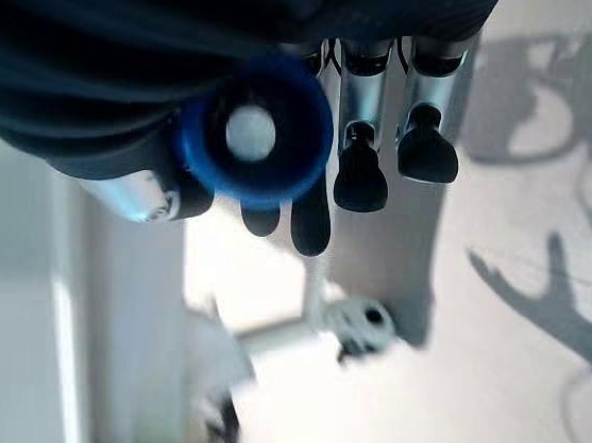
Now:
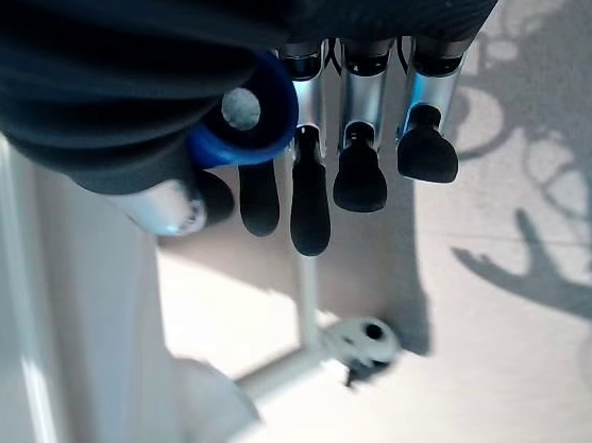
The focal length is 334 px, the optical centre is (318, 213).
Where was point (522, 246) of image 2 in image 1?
[543, 273]
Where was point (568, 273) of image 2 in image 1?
[583, 312]
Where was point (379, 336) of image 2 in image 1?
[378, 322]
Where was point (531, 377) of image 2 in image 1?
[514, 397]
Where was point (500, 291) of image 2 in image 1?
[507, 310]
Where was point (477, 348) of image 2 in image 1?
[469, 356]
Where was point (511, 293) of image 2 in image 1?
[519, 315]
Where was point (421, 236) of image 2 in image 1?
[442, 236]
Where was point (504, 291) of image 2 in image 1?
[512, 311]
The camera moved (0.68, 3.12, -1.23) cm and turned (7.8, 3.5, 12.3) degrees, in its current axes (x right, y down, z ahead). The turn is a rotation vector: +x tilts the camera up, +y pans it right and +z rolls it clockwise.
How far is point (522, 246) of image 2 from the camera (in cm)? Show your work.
Same point in image 1: (543, 273)
Lens distortion: small
With the camera's turn undone = (543, 273) rotated by (-7.8, -3.5, -12.3) degrees = (532, 270)
Disparity in y = 270 - 246 = 24 px
Pixels from centre = 270 - 213 = 57 px
Depth = (focal length * move down - pixels from centre * move ahead) / disparity = (334 * 3.12 - 57 * (-1.23)) / 24 = (1042.08 - (-70.11)) / 24 = 1112.19 / 24 = 46.3 cm
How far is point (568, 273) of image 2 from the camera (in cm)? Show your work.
Same point in image 1: (583, 312)
Lens distortion: small
With the camera's turn undone = (583, 312) rotated by (-7.8, -3.5, -12.3) degrees = (580, 300)
Disparity in y = 300 - 273 = 27 px
Pixels from centre = 300 - 213 = 87 px
Depth = (focal length * move down - pixels from centre * move ahead) / disparity = (334 * 3.12 - 87 * (-1.23)) / 27 = (1042.08 - (-107.01)) / 27 = 1149.09 / 27 = 42.6 cm
